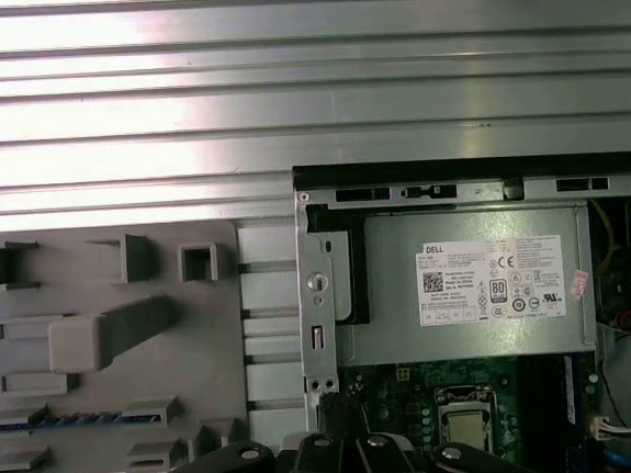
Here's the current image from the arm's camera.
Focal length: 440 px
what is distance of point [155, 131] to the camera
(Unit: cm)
approximately 38.3 centimeters

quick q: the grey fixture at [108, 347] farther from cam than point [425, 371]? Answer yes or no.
no

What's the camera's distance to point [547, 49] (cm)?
approximately 39.4 centimeters

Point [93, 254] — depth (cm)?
approximately 36.9 centimeters

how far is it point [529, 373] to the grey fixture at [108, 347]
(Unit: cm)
approximately 32.4 centimeters

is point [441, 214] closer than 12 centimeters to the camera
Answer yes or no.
no

